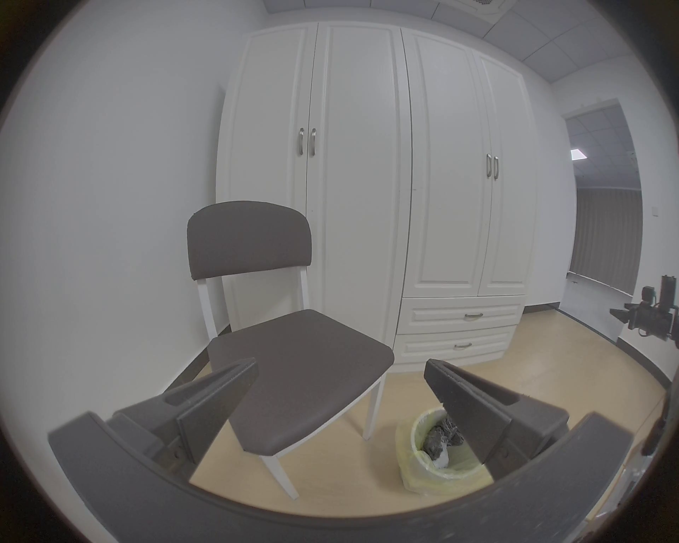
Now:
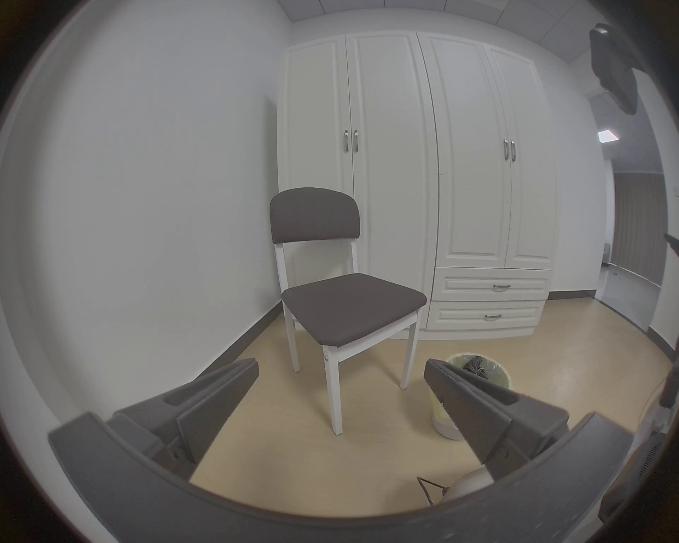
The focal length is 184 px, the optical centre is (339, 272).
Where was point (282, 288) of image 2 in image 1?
[210, 335]
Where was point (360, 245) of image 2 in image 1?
[313, 274]
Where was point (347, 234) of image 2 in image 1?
[294, 262]
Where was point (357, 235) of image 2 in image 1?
[307, 262]
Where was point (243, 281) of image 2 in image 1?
[176, 311]
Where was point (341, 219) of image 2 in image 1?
[287, 243]
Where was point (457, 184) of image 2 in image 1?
[432, 202]
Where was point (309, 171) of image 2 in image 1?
[254, 177]
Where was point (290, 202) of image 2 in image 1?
[216, 222]
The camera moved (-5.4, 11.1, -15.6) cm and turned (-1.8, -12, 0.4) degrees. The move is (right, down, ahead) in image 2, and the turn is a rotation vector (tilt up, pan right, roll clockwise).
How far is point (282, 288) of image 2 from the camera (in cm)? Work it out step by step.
In image 1: (210, 335)
Lens distortion: too large to triangulate
Depth ≈ 66.6 cm
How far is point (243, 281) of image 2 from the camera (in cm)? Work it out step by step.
In image 1: (176, 311)
Lens distortion: too large to triangulate
Depth ≈ 96.3 cm
